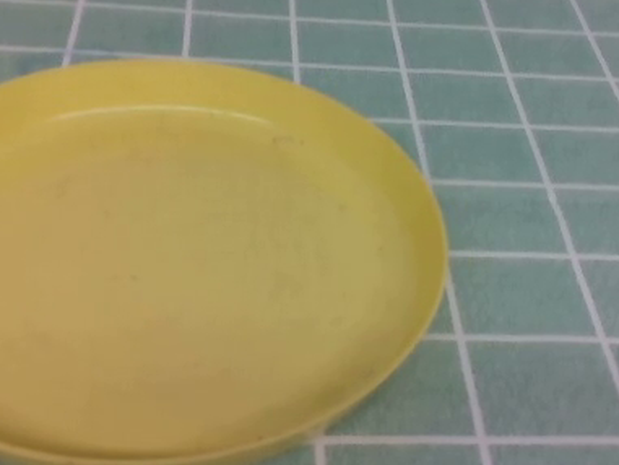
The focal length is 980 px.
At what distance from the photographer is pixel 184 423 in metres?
0.28

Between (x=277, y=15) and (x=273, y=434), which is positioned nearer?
(x=273, y=434)

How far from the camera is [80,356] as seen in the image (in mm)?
297

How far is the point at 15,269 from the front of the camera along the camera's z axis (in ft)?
1.05

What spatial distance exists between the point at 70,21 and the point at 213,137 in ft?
0.34

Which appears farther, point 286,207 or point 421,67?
point 421,67

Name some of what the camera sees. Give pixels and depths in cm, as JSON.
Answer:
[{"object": "yellow plate", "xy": [138, 265], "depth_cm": 32.7}]

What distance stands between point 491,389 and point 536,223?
0.09 m

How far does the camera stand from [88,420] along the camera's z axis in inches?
11.04

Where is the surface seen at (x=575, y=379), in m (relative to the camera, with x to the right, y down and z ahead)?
(0.084, 0.047, 0.309)

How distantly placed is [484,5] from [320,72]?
110 mm

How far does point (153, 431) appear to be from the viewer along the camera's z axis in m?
0.28

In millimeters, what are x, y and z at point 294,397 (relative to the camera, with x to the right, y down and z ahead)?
(-4, 49, 292)

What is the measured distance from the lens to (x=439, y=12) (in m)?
0.47

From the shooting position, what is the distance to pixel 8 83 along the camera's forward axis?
1.200 ft

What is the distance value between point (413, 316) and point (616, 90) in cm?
18.8

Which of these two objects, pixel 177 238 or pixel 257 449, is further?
pixel 177 238

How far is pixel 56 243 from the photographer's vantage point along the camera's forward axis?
1.085ft
